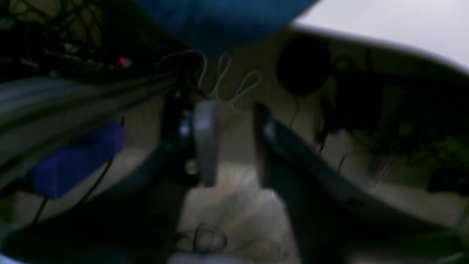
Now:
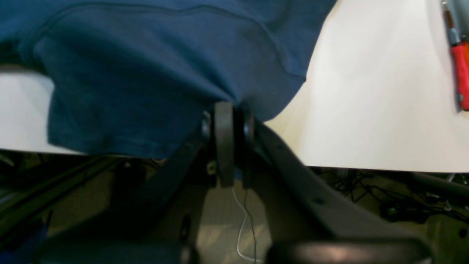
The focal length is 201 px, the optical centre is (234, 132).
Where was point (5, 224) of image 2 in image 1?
[88, 114]
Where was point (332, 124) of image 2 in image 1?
out of view
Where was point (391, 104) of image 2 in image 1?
out of view
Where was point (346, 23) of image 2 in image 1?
out of view
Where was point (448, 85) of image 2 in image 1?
out of view
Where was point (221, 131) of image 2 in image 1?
moved
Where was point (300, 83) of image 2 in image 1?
out of view
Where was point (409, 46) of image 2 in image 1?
out of view
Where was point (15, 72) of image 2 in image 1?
out of view
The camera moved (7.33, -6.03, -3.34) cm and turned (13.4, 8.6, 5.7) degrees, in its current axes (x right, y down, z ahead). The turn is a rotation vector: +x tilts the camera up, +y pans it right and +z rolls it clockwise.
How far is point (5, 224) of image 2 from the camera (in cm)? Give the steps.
Same point in image 1: (88, 114)
Lens distortion: too large to triangulate
Estimated depth ≈ 23.0 cm
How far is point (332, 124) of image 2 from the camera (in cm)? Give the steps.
Same point in image 1: out of view, so can't triangulate
Estimated depth ≈ 20.7 cm
